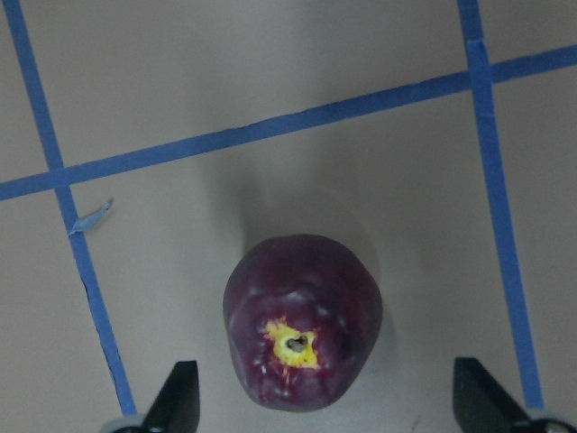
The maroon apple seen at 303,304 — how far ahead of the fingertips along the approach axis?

Approx. 18 millimeters

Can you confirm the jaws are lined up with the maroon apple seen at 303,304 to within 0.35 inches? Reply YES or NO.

NO

